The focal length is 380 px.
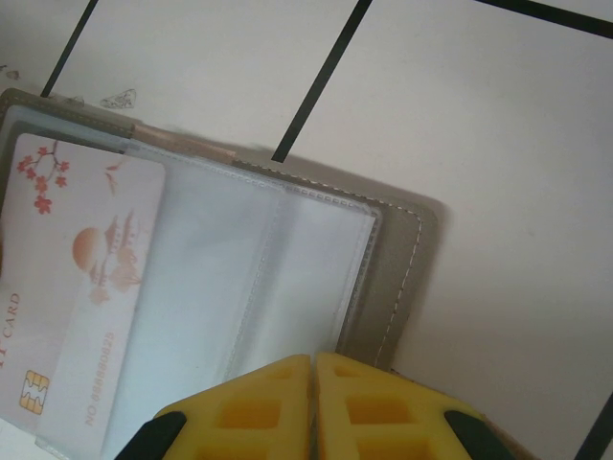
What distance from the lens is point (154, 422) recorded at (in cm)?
6.2

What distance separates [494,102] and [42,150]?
0.132 meters

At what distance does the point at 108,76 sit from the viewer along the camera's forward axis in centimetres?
13.4

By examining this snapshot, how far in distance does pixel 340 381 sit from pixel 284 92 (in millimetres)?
83

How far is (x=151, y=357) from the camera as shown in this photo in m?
0.102

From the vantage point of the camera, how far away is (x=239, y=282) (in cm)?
9.9

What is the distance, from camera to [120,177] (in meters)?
0.108

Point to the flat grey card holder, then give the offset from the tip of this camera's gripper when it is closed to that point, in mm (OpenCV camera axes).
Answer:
(393,278), offset (20, -23, 2)

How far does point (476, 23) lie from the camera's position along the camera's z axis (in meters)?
0.100

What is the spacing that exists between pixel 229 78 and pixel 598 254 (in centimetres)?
11.1

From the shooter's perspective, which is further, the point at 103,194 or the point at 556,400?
the point at 103,194

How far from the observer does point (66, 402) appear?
0.353 feet

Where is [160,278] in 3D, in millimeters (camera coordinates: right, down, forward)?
(-40, 12, 104)

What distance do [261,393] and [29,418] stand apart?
8.7cm

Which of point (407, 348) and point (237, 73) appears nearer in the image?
point (407, 348)

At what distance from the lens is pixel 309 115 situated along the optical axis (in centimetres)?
11.0

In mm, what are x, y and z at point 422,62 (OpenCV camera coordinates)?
(32, -47, 103)
